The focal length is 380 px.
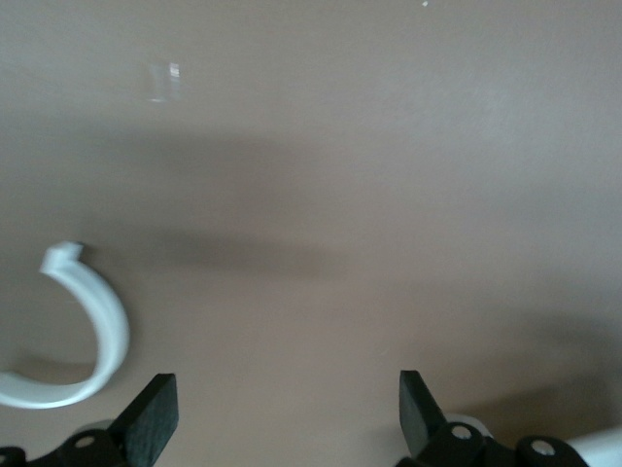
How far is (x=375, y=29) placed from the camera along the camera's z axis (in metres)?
0.297

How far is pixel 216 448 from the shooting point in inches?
16.52

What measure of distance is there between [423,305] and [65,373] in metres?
0.377

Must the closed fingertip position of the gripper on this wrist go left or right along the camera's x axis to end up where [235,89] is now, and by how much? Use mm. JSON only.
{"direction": "left", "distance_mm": 55}

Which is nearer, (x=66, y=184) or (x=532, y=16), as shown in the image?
(x=532, y=16)

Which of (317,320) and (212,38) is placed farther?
(317,320)

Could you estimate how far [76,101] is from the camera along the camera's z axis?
31.4 cm

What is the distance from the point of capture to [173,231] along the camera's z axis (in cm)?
34.7

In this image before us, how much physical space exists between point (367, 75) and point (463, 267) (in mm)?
193

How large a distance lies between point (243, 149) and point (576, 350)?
15.10 inches

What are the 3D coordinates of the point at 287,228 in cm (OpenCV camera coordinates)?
(-2.5, -0.9, 34.5)

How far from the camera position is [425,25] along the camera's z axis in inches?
11.66

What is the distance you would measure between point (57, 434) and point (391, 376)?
37.4 centimetres

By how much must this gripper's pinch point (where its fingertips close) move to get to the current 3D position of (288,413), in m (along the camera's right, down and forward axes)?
(-0.018, 0.128, 0.241)

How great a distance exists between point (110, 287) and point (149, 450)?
0.915 feet

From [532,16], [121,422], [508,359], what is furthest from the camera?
[508,359]

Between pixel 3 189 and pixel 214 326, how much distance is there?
22.7 cm

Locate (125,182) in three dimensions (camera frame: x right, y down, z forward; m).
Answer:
(-0.168, -0.049, 0.334)

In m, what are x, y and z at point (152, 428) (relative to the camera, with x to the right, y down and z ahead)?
(-0.055, 0.065, 0.127)

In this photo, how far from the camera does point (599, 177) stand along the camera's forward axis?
32.9 centimetres

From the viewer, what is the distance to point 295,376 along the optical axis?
39.1 cm

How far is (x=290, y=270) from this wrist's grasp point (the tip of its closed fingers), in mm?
196

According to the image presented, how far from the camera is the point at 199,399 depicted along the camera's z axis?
401 mm

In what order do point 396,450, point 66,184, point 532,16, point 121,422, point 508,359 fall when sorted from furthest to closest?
1. point 396,450
2. point 508,359
3. point 66,184
4. point 532,16
5. point 121,422

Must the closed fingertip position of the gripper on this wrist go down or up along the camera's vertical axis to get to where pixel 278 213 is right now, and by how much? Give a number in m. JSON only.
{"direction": "up", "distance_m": 0.084}

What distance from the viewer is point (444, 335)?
1.233 ft

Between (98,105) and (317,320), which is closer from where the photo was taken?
(98,105)
